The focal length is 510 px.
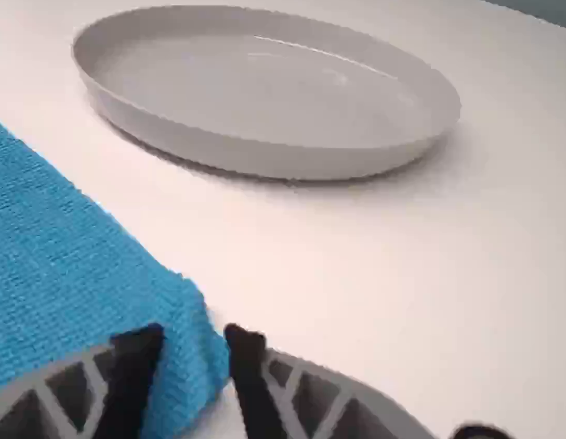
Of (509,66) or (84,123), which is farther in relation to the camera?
(509,66)

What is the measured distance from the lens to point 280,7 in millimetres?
426

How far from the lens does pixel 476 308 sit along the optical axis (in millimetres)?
157

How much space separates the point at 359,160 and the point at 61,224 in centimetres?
10.5

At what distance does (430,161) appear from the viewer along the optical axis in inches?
9.08

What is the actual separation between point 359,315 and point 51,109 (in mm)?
157

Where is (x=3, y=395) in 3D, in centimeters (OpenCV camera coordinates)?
(-4.5, 2.9, 7.6)

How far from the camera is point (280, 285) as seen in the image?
0.147 m

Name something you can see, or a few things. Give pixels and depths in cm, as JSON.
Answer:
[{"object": "plate", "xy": [266, 91], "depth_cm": 26.0}]

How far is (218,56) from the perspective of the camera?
290 mm

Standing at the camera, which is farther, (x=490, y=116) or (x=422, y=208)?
(x=490, y=116)

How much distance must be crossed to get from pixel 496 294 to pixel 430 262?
0.022 metres

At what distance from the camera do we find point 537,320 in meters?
0.158

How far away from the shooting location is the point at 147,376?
10.2 centimetres

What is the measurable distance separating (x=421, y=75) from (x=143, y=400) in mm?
233

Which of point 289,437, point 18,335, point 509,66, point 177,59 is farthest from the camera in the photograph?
point 509,66

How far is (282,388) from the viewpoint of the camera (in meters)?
0.095

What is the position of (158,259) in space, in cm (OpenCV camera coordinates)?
(-3.5, 1.2, 14.5)
